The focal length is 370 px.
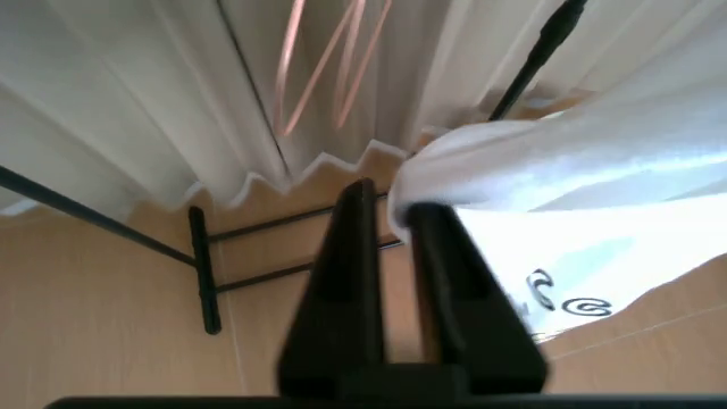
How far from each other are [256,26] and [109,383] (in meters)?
1.060

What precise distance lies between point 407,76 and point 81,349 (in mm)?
1210

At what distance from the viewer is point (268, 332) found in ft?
3.650

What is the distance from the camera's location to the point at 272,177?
3.897 ft

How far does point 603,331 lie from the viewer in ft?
3.764

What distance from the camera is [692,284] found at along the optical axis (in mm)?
1208

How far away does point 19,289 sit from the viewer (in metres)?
1.135

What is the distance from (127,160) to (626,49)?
4.812 feet

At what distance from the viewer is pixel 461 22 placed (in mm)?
888

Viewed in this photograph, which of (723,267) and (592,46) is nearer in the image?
(592,46)

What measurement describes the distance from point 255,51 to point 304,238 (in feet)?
2.167

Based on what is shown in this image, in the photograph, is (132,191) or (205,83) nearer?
(205,83)

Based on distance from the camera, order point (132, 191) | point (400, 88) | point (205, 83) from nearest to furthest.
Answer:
1. point (205, 83)
2. point (400, 88)
3. point (132, 191)

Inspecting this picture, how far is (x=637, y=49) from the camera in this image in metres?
1.146

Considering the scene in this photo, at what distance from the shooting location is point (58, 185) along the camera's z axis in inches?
37.85

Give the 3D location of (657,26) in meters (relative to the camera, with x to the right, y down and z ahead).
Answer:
(0.850, -0.509, 1.043)

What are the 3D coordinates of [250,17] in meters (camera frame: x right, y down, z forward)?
(-0.181, -0.313, 0.616)

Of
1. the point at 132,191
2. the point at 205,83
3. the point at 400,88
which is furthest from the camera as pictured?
the point at 132,191

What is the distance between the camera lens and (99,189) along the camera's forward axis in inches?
41.99

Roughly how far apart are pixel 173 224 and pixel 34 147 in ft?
1.477

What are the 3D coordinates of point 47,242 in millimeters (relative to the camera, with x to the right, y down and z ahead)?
(-1009, 122, 1191)

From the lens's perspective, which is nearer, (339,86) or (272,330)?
(339,86)

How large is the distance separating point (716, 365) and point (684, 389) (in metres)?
0.136
